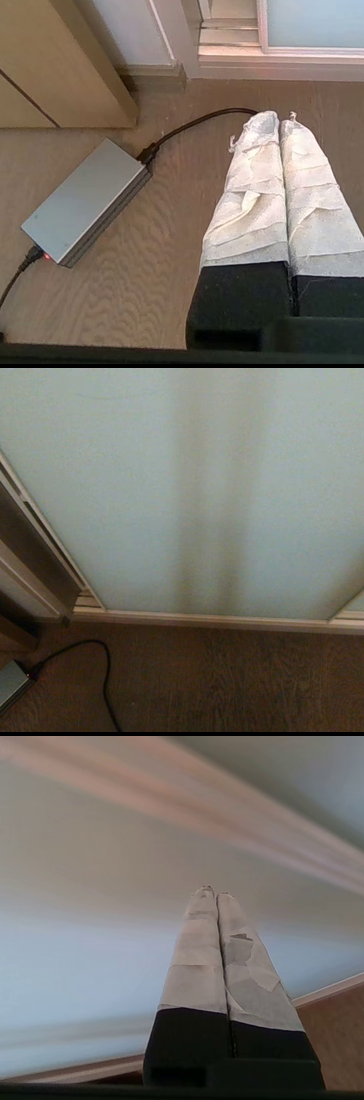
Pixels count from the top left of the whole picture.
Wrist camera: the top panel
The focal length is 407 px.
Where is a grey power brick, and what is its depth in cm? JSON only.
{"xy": [86, 203], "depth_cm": 71.4}
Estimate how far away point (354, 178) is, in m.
0.757
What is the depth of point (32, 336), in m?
0.683
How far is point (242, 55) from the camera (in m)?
0.807
